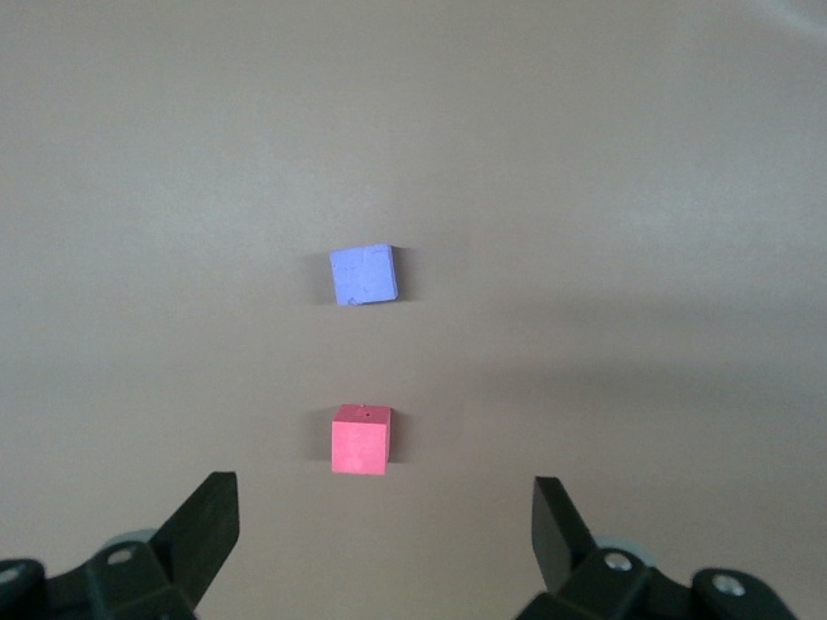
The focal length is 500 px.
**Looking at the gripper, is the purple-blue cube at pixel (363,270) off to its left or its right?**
Looks like left.

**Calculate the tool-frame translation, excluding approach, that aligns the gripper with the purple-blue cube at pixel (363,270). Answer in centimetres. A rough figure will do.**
Shift 5 cm left and 8 cm up.

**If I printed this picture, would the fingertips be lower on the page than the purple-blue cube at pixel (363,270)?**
Yes.

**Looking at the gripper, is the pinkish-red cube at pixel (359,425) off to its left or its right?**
Looks like left.

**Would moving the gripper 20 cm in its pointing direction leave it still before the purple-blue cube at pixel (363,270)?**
yes

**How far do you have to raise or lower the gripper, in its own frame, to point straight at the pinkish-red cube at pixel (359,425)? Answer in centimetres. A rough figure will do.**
It's 9 cm down.

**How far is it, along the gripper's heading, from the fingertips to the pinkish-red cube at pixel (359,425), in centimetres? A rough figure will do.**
About 38 cm along the axis.

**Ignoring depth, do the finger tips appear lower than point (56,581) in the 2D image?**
No.

